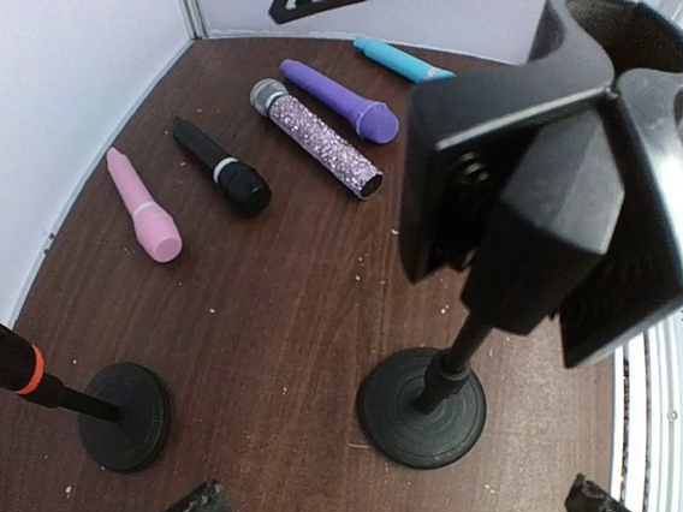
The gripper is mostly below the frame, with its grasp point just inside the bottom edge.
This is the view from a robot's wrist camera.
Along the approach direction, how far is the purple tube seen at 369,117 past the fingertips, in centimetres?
43.2 cm
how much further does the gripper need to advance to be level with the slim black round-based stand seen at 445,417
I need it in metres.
0.199 m
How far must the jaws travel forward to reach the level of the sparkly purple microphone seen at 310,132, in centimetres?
42.2 cm
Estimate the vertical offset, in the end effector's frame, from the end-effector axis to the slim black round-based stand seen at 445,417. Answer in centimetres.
down by 14.0 cm
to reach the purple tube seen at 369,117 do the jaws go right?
no
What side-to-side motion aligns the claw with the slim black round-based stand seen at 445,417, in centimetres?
right by 3.9 cm
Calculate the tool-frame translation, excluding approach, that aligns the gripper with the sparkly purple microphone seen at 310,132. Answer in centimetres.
left by 10.6 cm and up by 8.4 cm
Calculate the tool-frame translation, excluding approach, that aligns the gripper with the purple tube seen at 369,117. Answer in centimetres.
left by 3.6 cm and up by 10.1 cm
